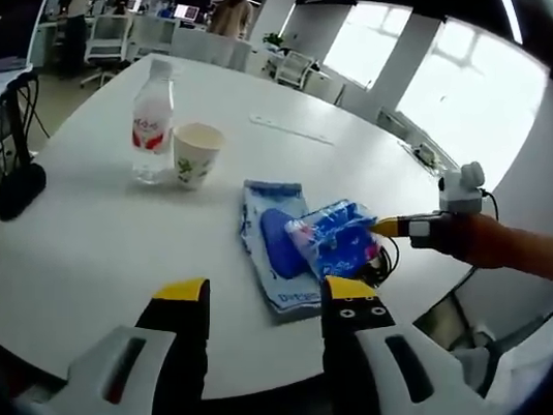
Q1. How far away does the paper cup sit from the point where this was shot?
A1. The paper cup sits about 262 mm away.

Q2. Compute the real length of the paper cup.
A2. About 91 mm.

